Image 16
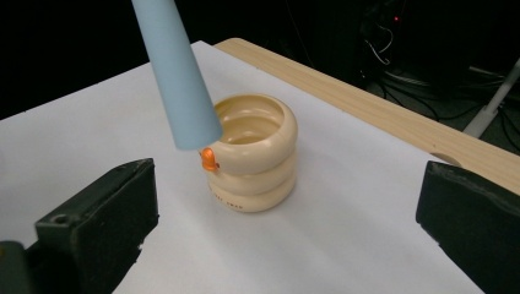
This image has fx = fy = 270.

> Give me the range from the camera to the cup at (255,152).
0.233 m
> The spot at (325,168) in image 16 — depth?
0.333 m
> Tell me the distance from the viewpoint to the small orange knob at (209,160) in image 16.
0.237 m
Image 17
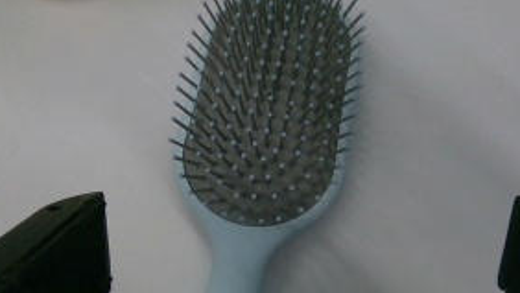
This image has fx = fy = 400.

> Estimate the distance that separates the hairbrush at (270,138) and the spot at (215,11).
0.084 m
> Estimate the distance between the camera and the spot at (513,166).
0.174 m
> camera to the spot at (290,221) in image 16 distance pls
0.286 m
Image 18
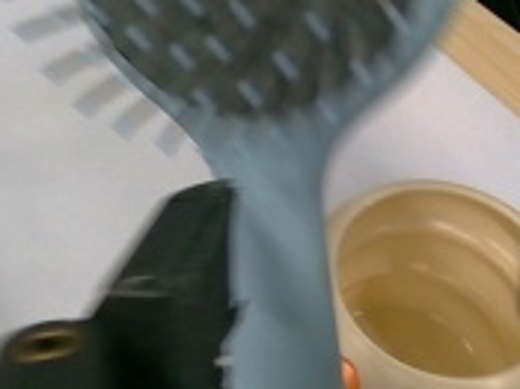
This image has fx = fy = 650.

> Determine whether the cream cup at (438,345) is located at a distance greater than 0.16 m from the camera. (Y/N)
Y
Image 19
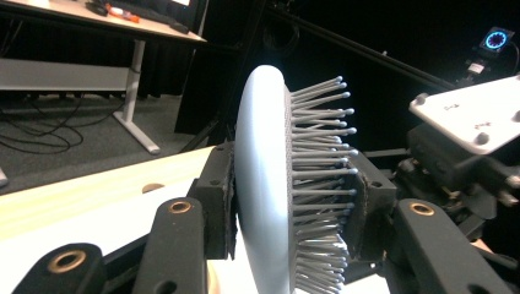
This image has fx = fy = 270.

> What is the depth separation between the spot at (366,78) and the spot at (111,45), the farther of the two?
0.420 m
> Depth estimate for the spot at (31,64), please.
1.249 m
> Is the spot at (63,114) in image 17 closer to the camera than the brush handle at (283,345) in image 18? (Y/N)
N
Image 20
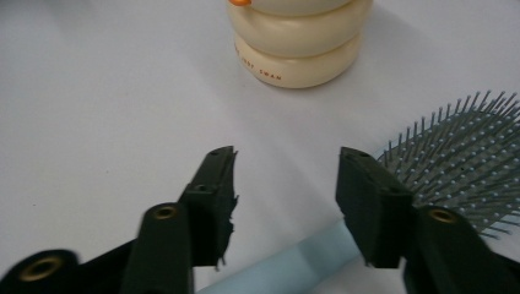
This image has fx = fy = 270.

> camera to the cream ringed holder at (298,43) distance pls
0.170 m
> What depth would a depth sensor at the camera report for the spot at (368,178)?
0.079 m
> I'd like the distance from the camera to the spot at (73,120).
0.226 m
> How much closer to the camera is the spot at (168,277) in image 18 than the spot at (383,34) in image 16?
1.428 m
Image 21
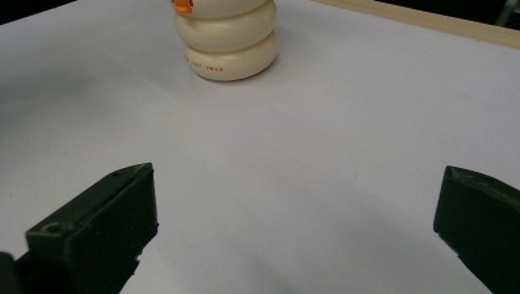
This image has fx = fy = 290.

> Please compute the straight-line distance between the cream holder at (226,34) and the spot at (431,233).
0.223 m
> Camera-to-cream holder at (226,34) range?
0.259 m
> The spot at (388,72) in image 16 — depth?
1.632 m
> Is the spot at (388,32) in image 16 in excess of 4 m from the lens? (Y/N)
N
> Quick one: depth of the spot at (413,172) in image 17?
0.175 m
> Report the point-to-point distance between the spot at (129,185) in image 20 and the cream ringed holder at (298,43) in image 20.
0.154 m
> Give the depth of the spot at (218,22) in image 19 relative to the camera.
1.450 m
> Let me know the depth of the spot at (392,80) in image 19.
1.144 m
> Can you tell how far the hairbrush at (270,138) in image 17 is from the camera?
0.158 m
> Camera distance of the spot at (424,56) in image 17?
0.192 m
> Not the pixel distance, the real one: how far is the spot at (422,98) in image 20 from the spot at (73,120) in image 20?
0.284 m
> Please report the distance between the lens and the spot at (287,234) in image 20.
0.166 m
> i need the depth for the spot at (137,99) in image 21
0.298 m
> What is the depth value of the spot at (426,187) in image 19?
0.184 m
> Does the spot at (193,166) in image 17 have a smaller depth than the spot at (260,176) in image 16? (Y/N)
Y
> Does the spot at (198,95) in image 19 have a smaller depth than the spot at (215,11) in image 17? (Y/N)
N
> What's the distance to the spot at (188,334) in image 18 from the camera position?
0.073 m
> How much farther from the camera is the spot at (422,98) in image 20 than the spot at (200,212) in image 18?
0.110 m
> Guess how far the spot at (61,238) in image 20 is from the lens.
0.181 m
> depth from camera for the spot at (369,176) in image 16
0.320 m
